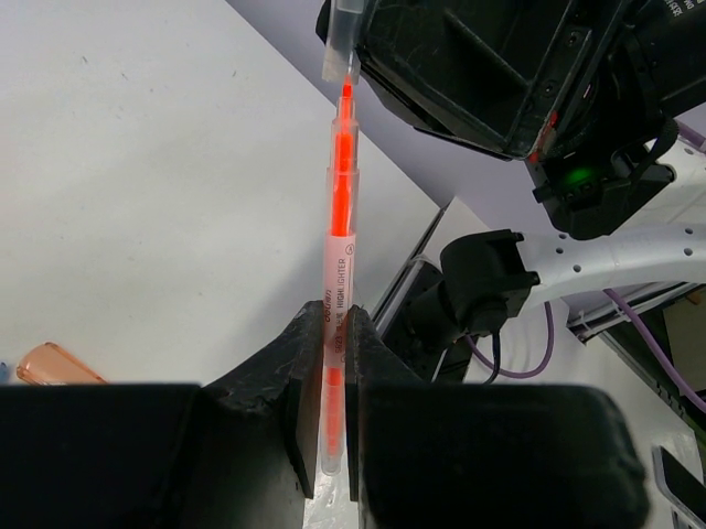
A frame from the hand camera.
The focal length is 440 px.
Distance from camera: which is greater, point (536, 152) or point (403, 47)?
Point (536, 152).
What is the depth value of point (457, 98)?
14.0 cm.
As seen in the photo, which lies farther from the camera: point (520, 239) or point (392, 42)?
Point (520, 239).
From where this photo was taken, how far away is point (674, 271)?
39.0 cm.
